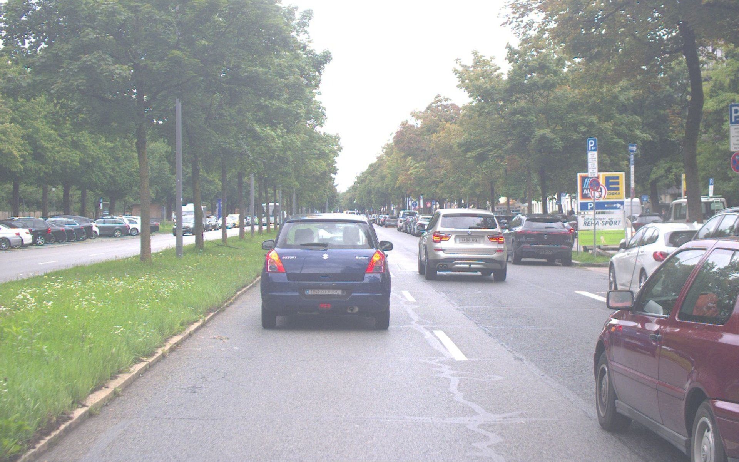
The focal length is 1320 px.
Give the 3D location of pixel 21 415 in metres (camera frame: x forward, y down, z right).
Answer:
(7.86, 1.12, -2.06)

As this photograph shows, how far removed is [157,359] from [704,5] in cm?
1481

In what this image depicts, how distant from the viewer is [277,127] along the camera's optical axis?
42756mm

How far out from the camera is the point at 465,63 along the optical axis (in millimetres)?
52740

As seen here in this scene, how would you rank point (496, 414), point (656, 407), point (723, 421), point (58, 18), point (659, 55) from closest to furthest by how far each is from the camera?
point (723, 421) < point (656, 407) < point (496, 414) < point (58, 18) < point (659, 55)

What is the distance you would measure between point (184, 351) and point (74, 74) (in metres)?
13.8

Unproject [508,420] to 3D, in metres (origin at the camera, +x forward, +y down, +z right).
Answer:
(9.62, 1.41, 1.03)

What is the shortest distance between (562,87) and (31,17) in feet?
84.2

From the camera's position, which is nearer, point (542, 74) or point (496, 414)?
point (496, 414)

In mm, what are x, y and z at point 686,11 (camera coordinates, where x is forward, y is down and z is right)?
(25166, -4065, 6103)

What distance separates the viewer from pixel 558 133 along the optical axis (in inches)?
1882

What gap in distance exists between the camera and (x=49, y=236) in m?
73.8

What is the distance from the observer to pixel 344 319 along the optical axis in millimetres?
16851

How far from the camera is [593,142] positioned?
48.3m

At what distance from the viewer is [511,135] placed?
49.7m

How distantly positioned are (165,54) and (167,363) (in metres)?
14.7

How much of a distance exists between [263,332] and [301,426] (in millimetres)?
7125

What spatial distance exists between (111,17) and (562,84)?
25781 millimetres

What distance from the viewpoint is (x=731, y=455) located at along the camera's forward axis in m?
6.25

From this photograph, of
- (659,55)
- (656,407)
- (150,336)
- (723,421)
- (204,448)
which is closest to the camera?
(723,421)

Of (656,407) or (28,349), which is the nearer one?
(656,407)

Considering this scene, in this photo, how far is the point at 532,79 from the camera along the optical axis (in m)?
48.7

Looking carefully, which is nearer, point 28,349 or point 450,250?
point 28,349
